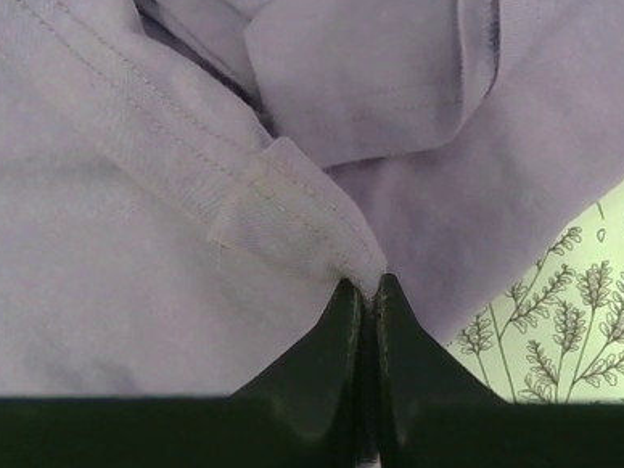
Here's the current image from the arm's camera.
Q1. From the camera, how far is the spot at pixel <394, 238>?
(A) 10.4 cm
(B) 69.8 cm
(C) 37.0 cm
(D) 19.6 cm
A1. D

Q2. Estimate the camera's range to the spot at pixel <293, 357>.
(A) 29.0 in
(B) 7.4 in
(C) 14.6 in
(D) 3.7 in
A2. D

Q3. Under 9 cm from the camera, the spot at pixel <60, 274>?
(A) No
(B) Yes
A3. A

